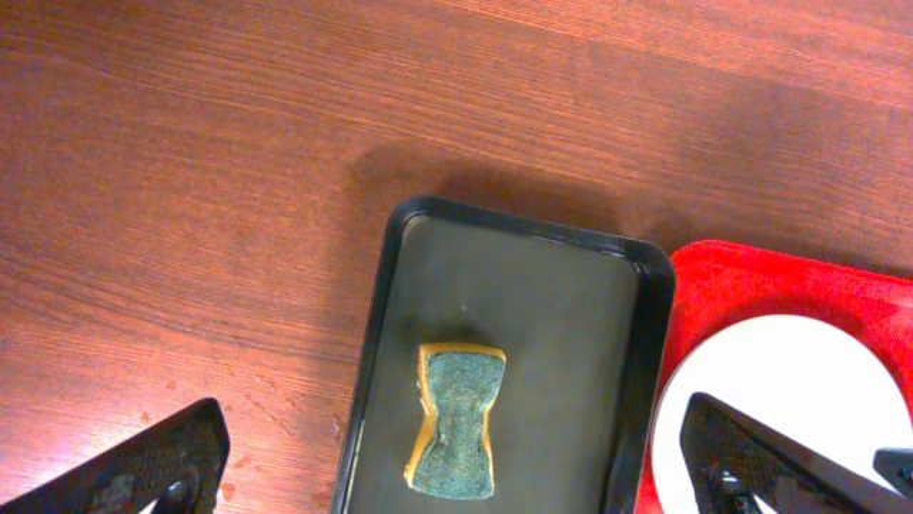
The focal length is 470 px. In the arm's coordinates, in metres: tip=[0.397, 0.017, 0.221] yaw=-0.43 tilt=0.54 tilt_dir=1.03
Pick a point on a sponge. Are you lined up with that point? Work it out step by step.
Sponge: pixel (461, 366)
Going straight down, the gripper lands at: (435, 332)
Error right in the image ≈ 0.017 m
Error up in the image ≈ -0.020 m
Image right, in the arm's axes = (cos(yaw), sin(yaw)) = (cos(-0.43), sin(-0.43)) = (0.909, -0.417)
Image up, in the arm's axes = (-sin(yaw), cos(yaw)) = (0.417, 0.909)
Move = error right × image right + error up × image up = 0.017 × (0.909, -0.417) + (-0.020) × (0.417, 0.909) = (0.007, -0.025) m
New position = tip + move = (0.397, 0.017) + (0.007, -0.025) = (0.404, -0.008) m
Length of the move = √(0.007² + (-0.025)²) = 0.026 m
Lined up (within 0.02 m)? 0.026 ≥ 0.02, so no
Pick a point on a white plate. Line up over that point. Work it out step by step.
White plate: pixel (785, 366)
Going straight down, the gripper lands at: (435, 332)
Error right in the image ≈ 0.258 m
Error up in the image ≈ -0.026 m
Image right, in the arm's axes = (cos(yaw), sin(yaw)) = (cos(-0.43), sin(-0.43)) = (0.909, -0.417)
Image up, in the arm's axes = (-sin(yaw), cos(yaw)) = (0.417, 0.909)
Move = error right × image right + error up × image up = 0.258 × (0.909, -0.417) + (-0.026) × (0.417, 0.909) = (0.224, -0.131) m
New position = tip + move = (0.397, 0.017) + (0.224, -0.131) = (0.621, -0.114) m
Length of the move = √(0.224² + (-0.131)²) = 0.259 m
Lined up already (within 0.02 m)? 0.259 ≥ 0.02, so no
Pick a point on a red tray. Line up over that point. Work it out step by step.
Red tray: pixel (743, 283)
Going straight down, the gripper lands at: (435, 332)
Error right in the image ≈ 0.229 m
Error up in the image ≈ 0.036 m
Image right, in the arm's axes = (cos(yaw), sin(yaw)) = (cos(-0.43), sin(-0.43)) = (0.909, -0.417)
Image up, in the arm's axes = (-sin(yaw), cos(yaw)) = (0.417, 0.909)
Move = error right × image right + error up × image up = 0.229 × (0.909, -0.417) + 0.036 × (0.417, 0.909) = (0.223, -0.063) m
New position = tip + move = (0.397, 0.017) + (0.223, -0.063) = (0.620, -0.046) m
Length of the move = √(0.223² + (-0.063)²) = 0.232 m
Lined up already (within 0.02 m)? 0.232 ≥ 0.02, so no
